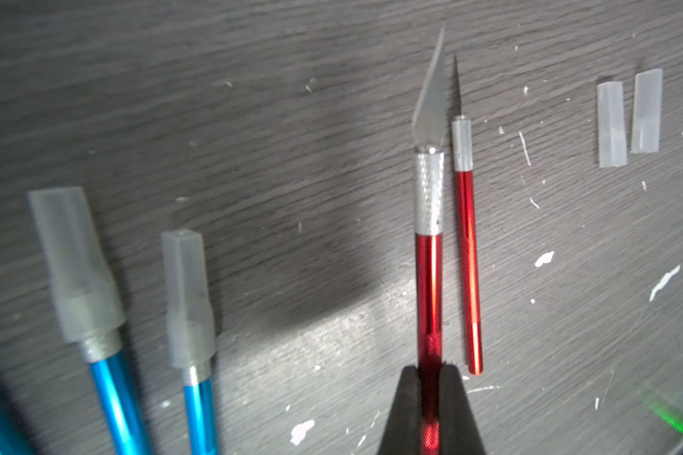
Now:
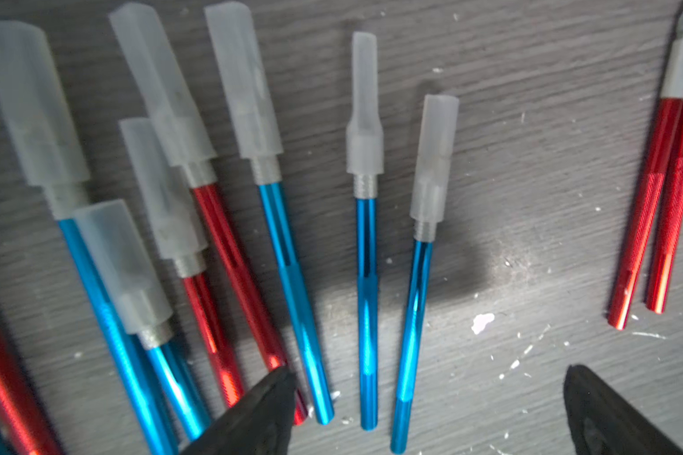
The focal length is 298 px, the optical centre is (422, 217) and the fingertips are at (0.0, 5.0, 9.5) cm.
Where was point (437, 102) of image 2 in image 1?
[173, 241]
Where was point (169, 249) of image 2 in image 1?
out of view
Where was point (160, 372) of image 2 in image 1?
out of view
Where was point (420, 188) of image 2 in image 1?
[171, 333]
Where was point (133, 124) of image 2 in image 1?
out of view
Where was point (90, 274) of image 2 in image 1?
out of view
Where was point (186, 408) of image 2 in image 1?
out of view
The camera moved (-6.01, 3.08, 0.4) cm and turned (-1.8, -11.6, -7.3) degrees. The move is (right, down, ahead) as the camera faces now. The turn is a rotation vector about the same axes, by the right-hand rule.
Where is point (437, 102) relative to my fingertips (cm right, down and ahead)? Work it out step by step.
Match in image 1: (173, 241)
Lens distortion: small
Without the rotation = (173, 241) rotated by (1.8, 11.6, 7.3) degrees = (261, 205)
Parallax in x = 261 - 437 = -176 px
Pixels from centre = 261 - 422 = -161 px
Depth = (focal length * move right - pixels from centre * move ahead) / parallax = (298 * (-6.01) - (-161) * 0.4) / (-176) = (-1790.98 - (-64.4)) / (-176) = -1726.58 / (-176) = 9.8 cm
Right of the camera ~ 0.5 cm
Down from the camera ~ -3.6 cm
From the fingertips = (right, down, depth) - fingertips = (0.5, -3.6, 9.8) - (0.0, 5.0, 9.5) = (0.5, -8.6, 0.3) cm
Between the fingers? no
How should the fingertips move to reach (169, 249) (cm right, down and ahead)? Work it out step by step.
Match in image 1: out of view, so can't triangulate
Depth by eye ~ 9.4 cm
Right of the camera = (x - centre x) * depth / focal length = (169 - 422) * 9.4 / 298 = -8.0 cm
Down from the camera = (y - centre y) * depth / focal length = (249 - 217) * 9.4 / 298 = 1.0 cm
From the fingertips = (right, down, depth) - fingertips = (-8.0, 1.0, 9.4) - (0.0, 5.0, 9.5) = (-8.0, -4.0, -0.1) cm
Between the fingers? no
